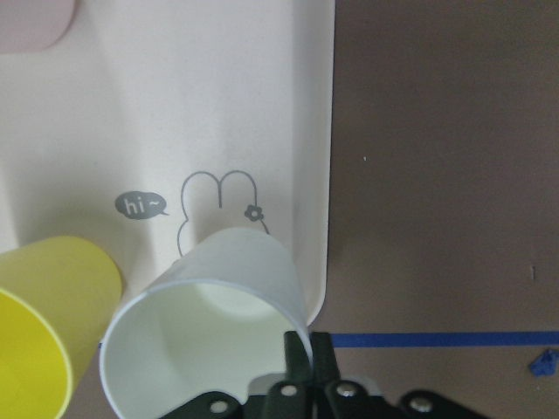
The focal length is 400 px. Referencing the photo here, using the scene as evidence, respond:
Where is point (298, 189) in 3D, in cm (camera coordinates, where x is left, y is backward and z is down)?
(-0.9, -22.4, -1.2)

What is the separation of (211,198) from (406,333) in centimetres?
14.6

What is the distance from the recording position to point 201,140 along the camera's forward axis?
21.7cm

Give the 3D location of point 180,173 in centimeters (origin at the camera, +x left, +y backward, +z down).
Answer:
(5.6, -22.2, -2.1)

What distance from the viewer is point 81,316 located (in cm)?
17.7

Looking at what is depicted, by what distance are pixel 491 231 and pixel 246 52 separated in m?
0.169

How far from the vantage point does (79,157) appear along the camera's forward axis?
22.0 centimetres

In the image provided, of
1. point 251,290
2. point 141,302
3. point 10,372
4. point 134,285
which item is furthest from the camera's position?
point 134,285

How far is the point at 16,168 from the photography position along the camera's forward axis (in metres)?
0.221

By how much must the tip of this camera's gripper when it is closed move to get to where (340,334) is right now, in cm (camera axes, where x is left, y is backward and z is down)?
(-2.4, -9.2, 1.9)

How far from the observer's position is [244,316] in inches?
8.65

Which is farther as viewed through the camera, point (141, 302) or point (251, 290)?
point (141, 302)

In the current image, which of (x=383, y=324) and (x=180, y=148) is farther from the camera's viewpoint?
(x=383, y=324)

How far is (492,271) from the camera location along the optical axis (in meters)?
0.240

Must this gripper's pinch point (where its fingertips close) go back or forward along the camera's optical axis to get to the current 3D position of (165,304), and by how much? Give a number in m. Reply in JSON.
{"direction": "forward", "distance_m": 0.031}

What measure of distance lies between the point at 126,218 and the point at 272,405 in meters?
0.157

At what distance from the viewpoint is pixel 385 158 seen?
0.221m

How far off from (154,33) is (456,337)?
246 mm

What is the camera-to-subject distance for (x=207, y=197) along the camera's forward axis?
0.743 ft

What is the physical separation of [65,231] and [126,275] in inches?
1.66

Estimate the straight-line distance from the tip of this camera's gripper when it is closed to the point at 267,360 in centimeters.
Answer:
3.8

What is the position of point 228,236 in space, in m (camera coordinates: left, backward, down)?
(0.028, -0.211, 0.013)

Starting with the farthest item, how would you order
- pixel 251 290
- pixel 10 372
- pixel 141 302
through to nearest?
pixel 10 372
pixel 141 302
pixel 251 290

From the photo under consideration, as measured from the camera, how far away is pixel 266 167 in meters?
0.221

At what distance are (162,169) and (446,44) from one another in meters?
0.162

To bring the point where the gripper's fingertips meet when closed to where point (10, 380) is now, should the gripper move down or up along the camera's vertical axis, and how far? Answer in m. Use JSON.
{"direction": "down", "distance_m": 0.024}

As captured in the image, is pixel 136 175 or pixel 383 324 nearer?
pixel 136 175
